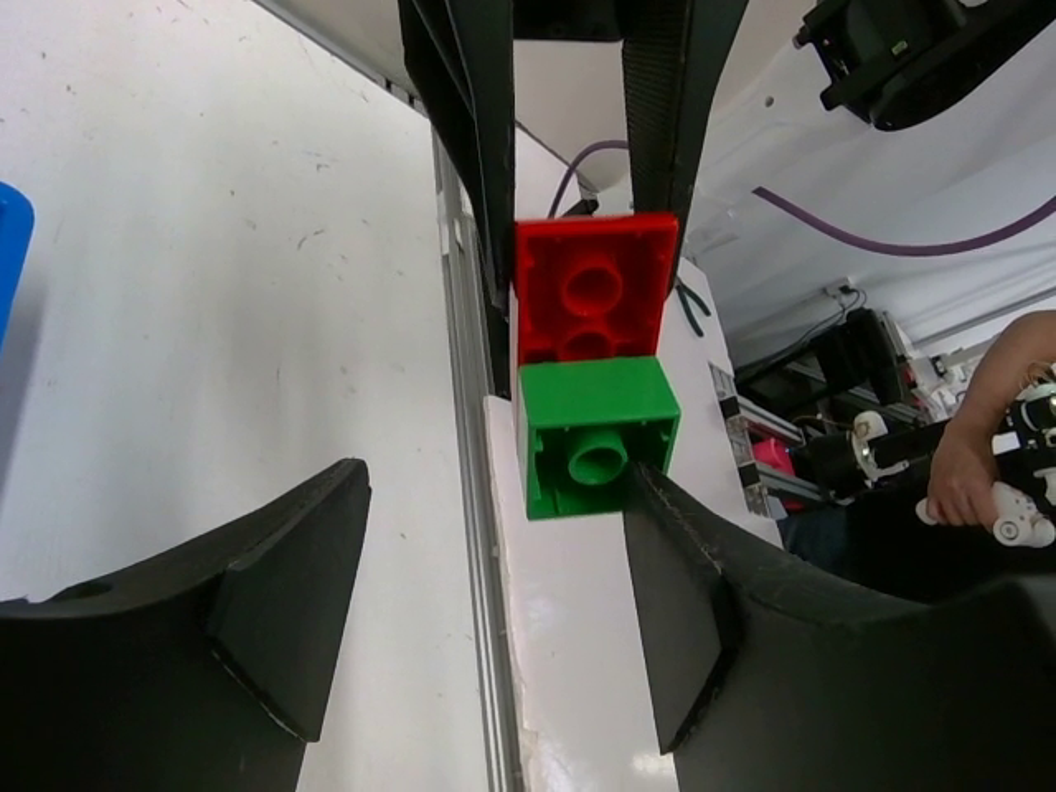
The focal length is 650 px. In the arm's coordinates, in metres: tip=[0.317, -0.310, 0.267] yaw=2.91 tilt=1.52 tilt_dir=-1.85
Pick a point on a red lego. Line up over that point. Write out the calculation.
Red lego: pixel (591, 273)
Where the gripper would land: (492, 475)
Offset right in the picture ≈ -0.013 m (measured in the arm's xy plane; from this camera angle, the point appears right of the landing spot)
Offset up in the picture ≈ 0.026 m
Picture right, in the arm's axes = (cos(yaw), sin(yaw)) = (cos(2.91), sin(2.91)) = (-0.973, 0.230)
Picture up, in the arm's axes = (-sin(yaw), cos(yaw)) = (-0.230, -0.973)
Move = offset right × picture right + offset up × picture up = -0.013 × (-0.973, 0.230) + 0.026 × (-0.230, -0.973) = (0.007, -0.028) m
Goal = tip + move = (0.317, -0.310) + (0.007, -0.028) = (0.324, -0.338) m
Length of the move = √(0.007² + (-0.028)²) = 0.029 m
Already lined up (within 0.02 m)? 0.029 ≥ 0.02, so no
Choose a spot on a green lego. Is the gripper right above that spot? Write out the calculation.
Green lego: pixel (591, 416)
Where the gripper would land: (492, 475)
Offset right in the picture ≈ -0.002 m
Offset up in the picture ≈ 0.001 m
Picture right, in the arm's axes = (cos(yaw), sin(yaw)) = (cos(2.91), sin(2.91)) = (-0.973, 0.230)
Picture up, in the arm's axes = (-sin(yaw), cos(yaw)) = (-0.230, -0.973)
Move = offset right × picture right + offset up × picture up = -0.002 × (-0.973, 0.230) + 0.001 × (-0.230, -0.973) = (0.002, -0.001) m
Goal = tip + move = (0.317, -0.310) + (0.002, -0.001) = (0.319, -0.311) m
Length of the move = √(0.002² + (-0.001)²) = 0.002 m
Lined up (within 0.02 m)? 0.002 < 0.02, so yes
